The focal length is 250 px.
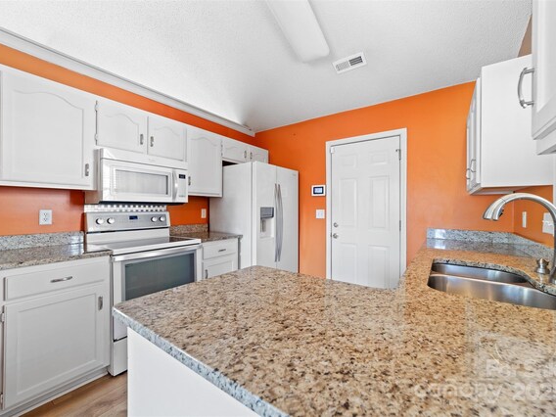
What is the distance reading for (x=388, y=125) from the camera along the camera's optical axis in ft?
9.53

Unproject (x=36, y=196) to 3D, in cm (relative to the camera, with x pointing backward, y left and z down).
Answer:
(-192, 186, -9)

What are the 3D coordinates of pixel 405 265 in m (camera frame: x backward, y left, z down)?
(-2.74, -1.37, 0.62)

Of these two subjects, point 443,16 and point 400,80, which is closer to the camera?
point 443,16

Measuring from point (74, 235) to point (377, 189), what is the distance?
9.85ft

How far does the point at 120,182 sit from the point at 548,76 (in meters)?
2.48

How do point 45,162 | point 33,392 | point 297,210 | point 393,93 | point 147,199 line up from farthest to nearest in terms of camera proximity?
point 297,210 > point 393,93 > point 147,199 > point 45,162 > point 33,392

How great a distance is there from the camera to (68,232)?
81.0 inches

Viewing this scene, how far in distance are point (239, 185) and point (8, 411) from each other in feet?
7.75

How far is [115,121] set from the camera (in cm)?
214

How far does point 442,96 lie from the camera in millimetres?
2605

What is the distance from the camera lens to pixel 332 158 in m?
3.26

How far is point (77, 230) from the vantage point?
2118 mm

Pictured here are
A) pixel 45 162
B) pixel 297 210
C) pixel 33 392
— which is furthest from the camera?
pixel 297 210

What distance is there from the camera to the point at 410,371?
43cm

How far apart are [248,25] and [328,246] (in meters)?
2.47

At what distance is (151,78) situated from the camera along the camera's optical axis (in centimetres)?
252

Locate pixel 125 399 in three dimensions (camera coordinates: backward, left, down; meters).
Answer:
(-1.65, 1.00, 1.26)

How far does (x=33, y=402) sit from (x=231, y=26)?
291cm

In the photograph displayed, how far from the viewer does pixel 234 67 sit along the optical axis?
8.16ft

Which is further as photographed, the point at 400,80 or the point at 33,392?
the point at 400,80

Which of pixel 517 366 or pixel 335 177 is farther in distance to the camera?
pixel 335 177

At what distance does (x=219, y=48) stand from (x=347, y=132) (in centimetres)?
174
